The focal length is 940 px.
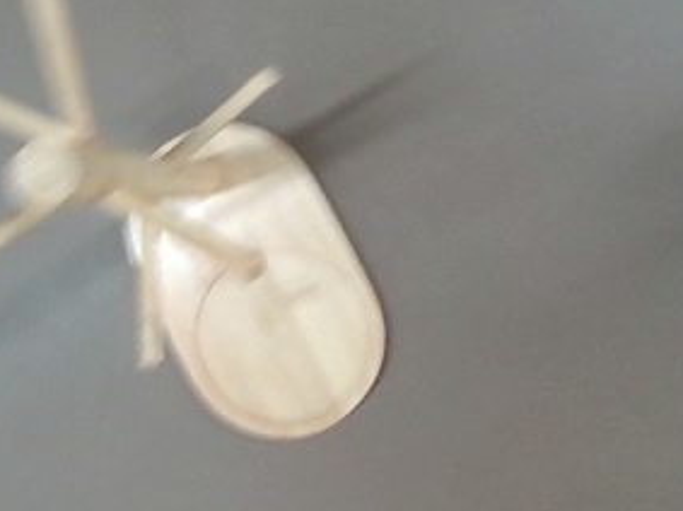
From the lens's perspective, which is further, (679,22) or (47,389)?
(47,389)

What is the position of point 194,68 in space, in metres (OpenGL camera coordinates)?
(-0.097, 0.123, -0.633)

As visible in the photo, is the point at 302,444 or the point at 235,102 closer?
the point at 235,102

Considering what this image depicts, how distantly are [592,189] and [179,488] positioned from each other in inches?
13.85

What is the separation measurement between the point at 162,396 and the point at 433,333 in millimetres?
192

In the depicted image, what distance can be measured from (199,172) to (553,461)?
31.0 centimetres

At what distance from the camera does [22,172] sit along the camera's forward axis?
343mm

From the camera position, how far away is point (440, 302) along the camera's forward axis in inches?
24.99

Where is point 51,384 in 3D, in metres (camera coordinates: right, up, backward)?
(-0.201, -0.091, -0.654)

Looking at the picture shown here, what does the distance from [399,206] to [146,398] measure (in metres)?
0.221

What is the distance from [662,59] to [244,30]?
276 mm

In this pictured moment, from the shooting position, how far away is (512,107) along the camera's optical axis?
0.623m

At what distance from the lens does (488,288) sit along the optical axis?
63.2 cm

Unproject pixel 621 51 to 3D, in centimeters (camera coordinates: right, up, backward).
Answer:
(18.4, 13.4, -61.7)

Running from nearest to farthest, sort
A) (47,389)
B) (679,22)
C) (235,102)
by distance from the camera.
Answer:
(235,102) < (679,22) < (47,389)

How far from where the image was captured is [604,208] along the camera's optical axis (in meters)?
0.624

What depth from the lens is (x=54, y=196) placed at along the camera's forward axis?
1.141 ft

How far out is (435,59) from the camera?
62.4 cm

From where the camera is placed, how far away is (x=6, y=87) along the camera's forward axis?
0.641m

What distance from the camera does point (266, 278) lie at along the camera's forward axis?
0.631 metres

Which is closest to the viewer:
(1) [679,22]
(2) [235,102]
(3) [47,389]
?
(2) [235,102]

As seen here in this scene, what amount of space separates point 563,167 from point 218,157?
0.750 feet
